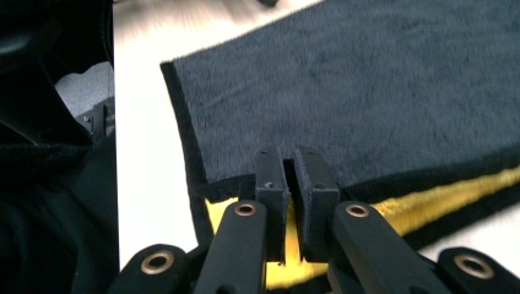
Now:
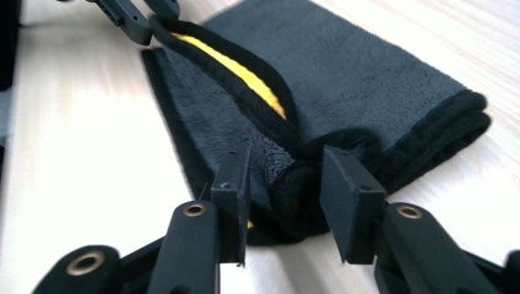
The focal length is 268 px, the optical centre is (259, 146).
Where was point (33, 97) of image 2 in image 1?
[128, 87]
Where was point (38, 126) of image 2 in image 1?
[136, 117]
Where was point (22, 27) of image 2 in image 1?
[111, 16]
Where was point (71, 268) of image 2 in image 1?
on the gripper
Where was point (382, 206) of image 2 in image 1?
on the gripper
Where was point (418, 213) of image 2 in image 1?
on the gripper
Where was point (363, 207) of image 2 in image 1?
on the gripper
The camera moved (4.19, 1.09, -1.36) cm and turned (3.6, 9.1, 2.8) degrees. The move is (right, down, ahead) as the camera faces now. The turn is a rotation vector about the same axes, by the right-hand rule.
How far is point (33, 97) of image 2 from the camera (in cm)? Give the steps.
Same point in image 1: (128, 87)
Lens distortion: small
With the camera's turn undone = (128, 87) rotated by (-3.6, -9.1, -2.8) degrees = (70, 108)
Shift in x = 70 - 33 = 37 px
Pixels from centre = 70 - 259 = -189 px
Depth = (focal length * move right - pixels from centre * move ahead) / shift = (268 * 4.19 - (-189) * (-1.36)) / 37 = (1122.92 - 257.04) / 37 = 865.88 / 37 = 23.4 cm
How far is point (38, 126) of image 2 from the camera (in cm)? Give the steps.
Same point in image 1: (136, 117)
Lens distortion: small
With the camera's turn undone = (136, 117) rotated by (-3.6, -9.1, -2.8) degrees = (80, 140)
Shift in x = 80 - 38 = 42 px
Pixels from centre = 80 - 259 = -179 px
Depth = (focal length * move right - pixels from centre * move ahead) / shift = (268 * 4.19 - (-179) * (-1.36)) / 42 = (1122.92 - 243.44) / 42 = 879.48 / 42 = 20.9 cm
